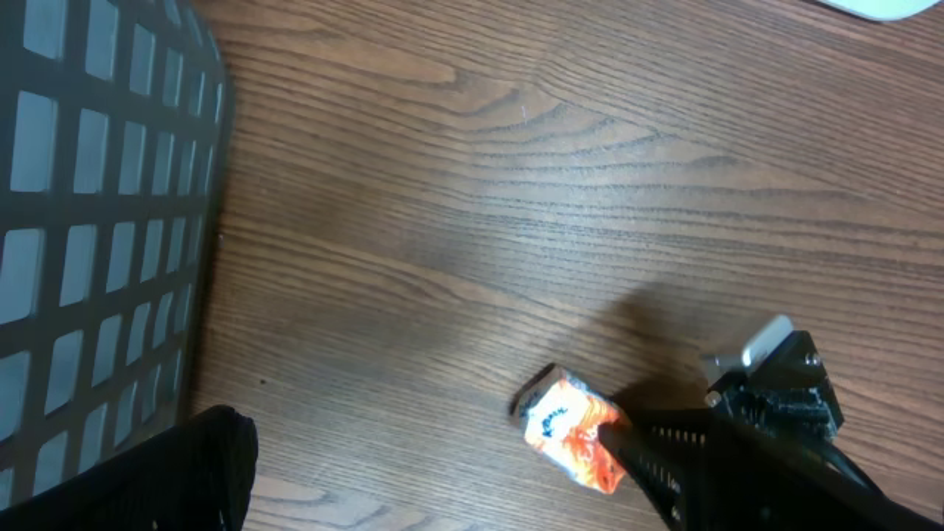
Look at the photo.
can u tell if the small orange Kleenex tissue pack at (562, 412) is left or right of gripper right
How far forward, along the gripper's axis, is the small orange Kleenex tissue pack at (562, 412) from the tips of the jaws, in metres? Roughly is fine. approx. 0.15 m
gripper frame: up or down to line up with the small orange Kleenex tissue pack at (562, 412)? down
